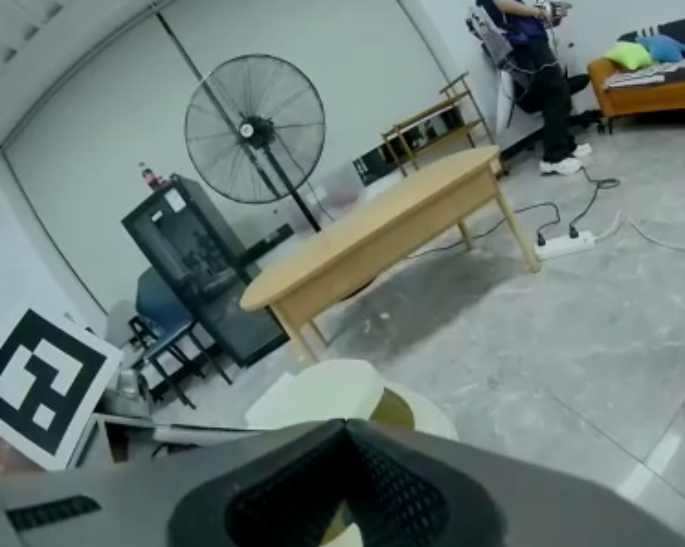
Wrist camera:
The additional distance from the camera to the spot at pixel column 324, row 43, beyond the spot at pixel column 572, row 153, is 0.4 m.
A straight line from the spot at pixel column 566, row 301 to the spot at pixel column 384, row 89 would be 2.0 m long.
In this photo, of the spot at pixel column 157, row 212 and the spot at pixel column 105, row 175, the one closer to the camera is the spot at pixel column 157, row 212.
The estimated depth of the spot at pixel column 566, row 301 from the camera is 0.7 m.
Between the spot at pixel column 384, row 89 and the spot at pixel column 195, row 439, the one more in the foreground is the spot at pixel column 195, row 439.
